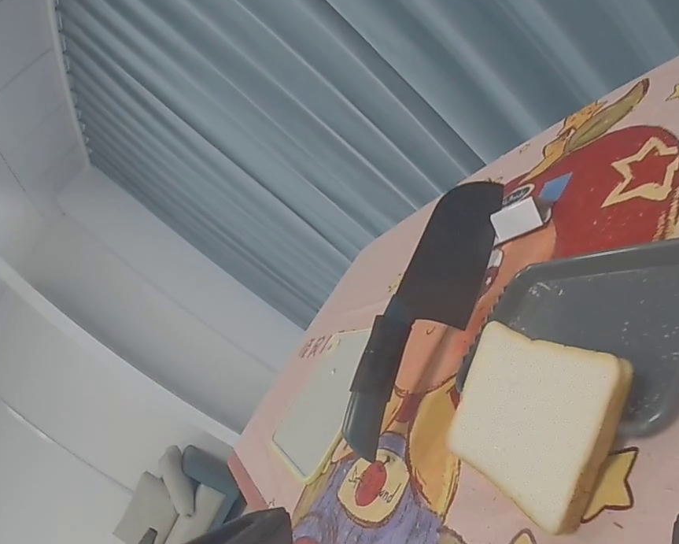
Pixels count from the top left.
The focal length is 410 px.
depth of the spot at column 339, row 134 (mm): 1555
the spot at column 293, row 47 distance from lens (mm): 1325
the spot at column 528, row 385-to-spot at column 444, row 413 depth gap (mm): 98
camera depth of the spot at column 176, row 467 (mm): 3241
